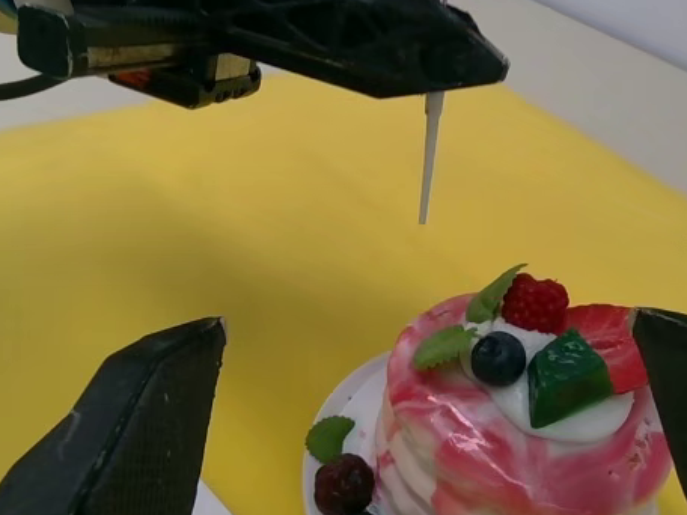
What depth does the camera see the surface at x=470, y=298 at? In inches, please. 7.4 inches
What is the depth value of the surface at x=639, y=226? In inches, please. 13.5 inches
For the surface at x=528, y=279 and the surface at x=146, y=353, whose distance to the camera is larger? the surface at x=528, y=279
depth check: the surface at x=48, y=449 beyond the surface at x=149, y=54? Reply YES or NO. NO
How far does the surface at x=648, y=484 lie from the point of view of this shot? In inches, please. 5.7 inches
Can you estimate how far the surface at x=48, y=449 is from the surface at x=528, y=279? In inches, please. 5.2 inches
